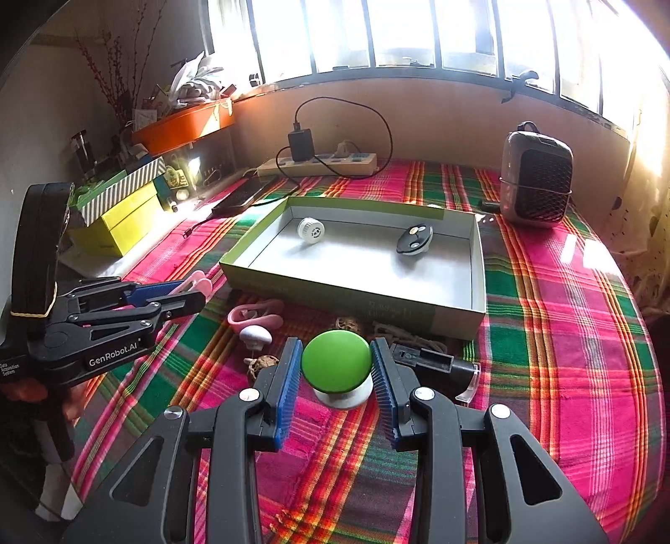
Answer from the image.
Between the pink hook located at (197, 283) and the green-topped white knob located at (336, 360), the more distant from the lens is the pink hook.
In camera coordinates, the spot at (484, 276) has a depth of 180 millimeters.
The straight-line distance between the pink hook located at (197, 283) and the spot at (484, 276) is 233 millimeters.
